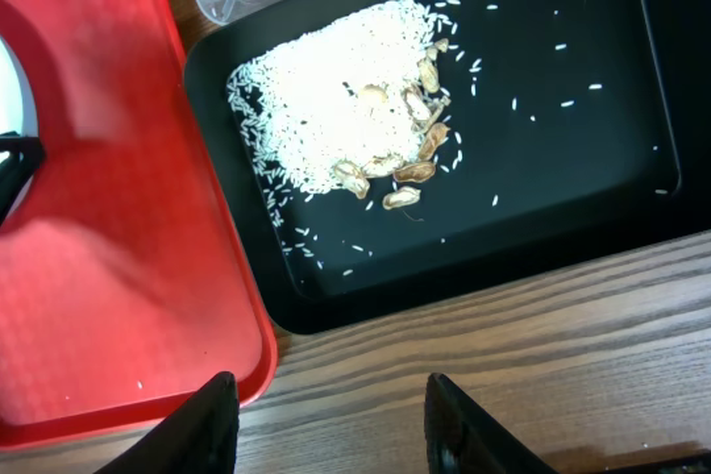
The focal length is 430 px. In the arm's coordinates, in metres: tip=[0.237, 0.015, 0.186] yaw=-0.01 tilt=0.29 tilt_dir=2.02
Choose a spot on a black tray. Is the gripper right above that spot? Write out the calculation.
Black tray: at (576, 166)
Where the gripper would land: (370, 240)
Error right in the picture ~ 0.123 m
Error up in the picture ~ 0.050 m
Picture right, in the arm's axes = (cos(yaw), sin(yaw)) = (cos(-0.01), sin(-0.01)) = (1.000, -0.010)
Picture up, in the arm's axes = (-sin(yaw), cos(yaw)) = (0.010, 1.000)
Move = error right * picture right + error up * picture up = 0.123 * (1.000, -0.010) + 0.050 * (0.010, 1.000) = (0.123, 0.049) m
Target = tip + move = (0.237, 0.015) + (0.123, 0.049) = (0.360, 0.064) m
Length of the move = sqrt(0.123**2 + 0.049**2) = 0.132 m
Lined up (within 0.02 m)? 0.132 >= 0.02, so no
